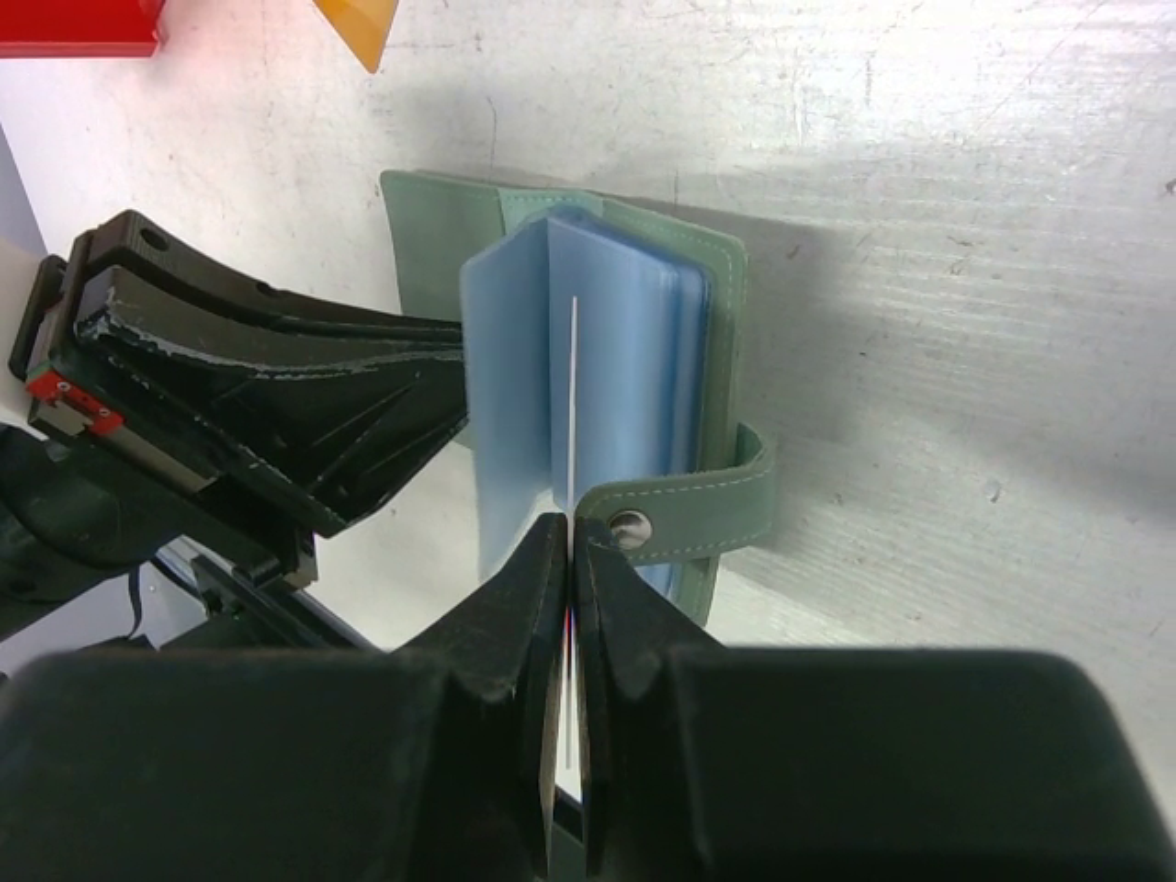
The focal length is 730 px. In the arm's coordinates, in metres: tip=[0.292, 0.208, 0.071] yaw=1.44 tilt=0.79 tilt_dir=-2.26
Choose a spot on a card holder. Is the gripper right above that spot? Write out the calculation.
Card holder: at (671, 519)
Where the gripper would land: (672, 462)
Error right in the picture ~ 0.015 m
Error up in the picture ~ 0.001 m
Picture right, in the arm's axes = (cos(yaw), sin(yaw)) = (cos(1.44), sin(1.44)) = (0.130, 0.991)
Picture up, in the arm's axes = (-sin(yaw), cos(yaw)) = (-0.991, 0.130)
Move = error right * picture right + error up * picture up = 0.015 * (0.130, 0.991) + 0.001 * (-0.991, 0.130) = (0.001, 0.015) m
Target = tip + move = (0.292, 0.208) + (0.001, 0.015) = (0.293, 0.223) m
Distance to move = sqrt(0.001**2 + 0.015**2) = 0.015 m
Lined up (within 0.02 m)? 0.015 < 0.02, so yes
